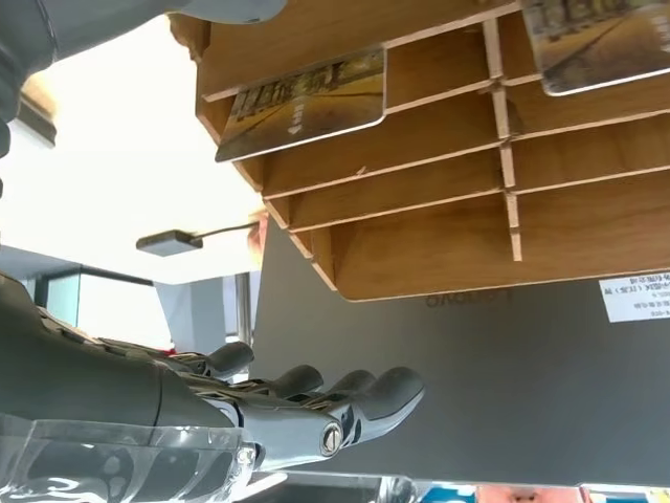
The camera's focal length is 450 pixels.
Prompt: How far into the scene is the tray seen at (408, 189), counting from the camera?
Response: 21.5 cm.

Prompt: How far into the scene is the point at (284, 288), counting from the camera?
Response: 40.6 cm.

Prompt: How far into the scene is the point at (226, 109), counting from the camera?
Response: 18.2 cm.

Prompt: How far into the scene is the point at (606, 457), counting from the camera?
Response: 26.9 cm.

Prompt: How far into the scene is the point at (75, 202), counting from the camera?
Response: 44.5 cm.

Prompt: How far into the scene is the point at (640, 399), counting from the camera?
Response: 27.7 cm.

